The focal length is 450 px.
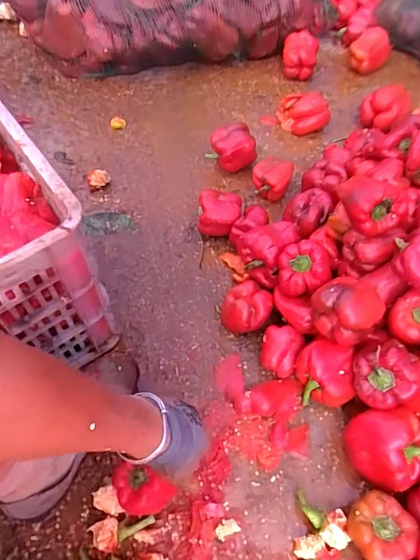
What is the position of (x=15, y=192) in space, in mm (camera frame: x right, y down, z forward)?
(-252, -113, 582)

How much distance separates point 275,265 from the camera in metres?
0.712

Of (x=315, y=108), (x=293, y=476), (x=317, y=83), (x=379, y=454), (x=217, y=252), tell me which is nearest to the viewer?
(x=379, y=454)

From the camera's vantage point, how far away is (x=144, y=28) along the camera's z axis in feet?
3.387

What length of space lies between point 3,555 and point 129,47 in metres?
1.015

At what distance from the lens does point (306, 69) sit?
1.092 metres

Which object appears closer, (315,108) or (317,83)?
(315,108)

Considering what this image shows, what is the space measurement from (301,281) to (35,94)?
2.816 feet

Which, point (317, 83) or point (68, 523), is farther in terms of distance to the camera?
point (317, 83)

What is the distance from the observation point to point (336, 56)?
1192 millimetres

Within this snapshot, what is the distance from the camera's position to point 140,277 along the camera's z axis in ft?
2.633

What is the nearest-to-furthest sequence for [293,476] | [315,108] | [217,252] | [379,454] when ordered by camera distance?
[379,454] → [293,476] → [217,252] → [315,108]

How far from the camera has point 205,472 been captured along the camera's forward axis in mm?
616

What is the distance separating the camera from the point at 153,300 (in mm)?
775

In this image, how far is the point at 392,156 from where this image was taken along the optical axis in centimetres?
77.2

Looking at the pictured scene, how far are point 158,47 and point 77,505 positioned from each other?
0.966 meters

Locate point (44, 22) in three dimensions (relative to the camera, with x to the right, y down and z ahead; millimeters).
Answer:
(-398, -620, 1081)

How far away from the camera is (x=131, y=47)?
1.050 metres

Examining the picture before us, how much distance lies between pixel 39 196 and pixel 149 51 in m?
0.640

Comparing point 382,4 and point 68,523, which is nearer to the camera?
point 68,523

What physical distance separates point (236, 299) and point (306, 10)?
82.0 centimetres

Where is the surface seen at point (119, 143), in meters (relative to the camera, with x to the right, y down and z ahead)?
(-0.204, -0.308, 1.012)

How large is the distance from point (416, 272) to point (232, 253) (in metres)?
0.340
